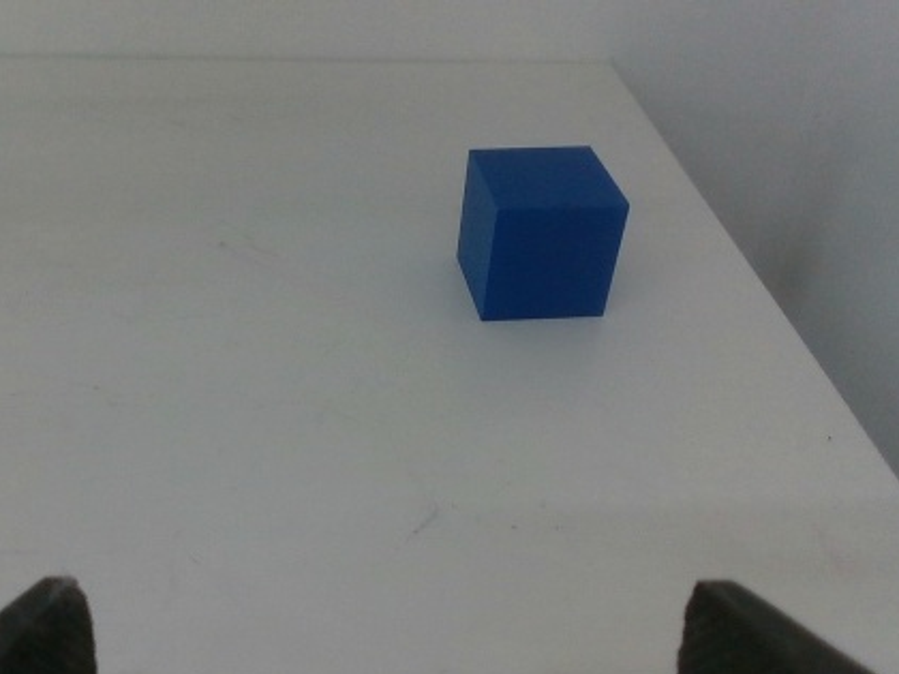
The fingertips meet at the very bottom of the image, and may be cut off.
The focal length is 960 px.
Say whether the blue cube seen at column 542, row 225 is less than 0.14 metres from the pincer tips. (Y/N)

N

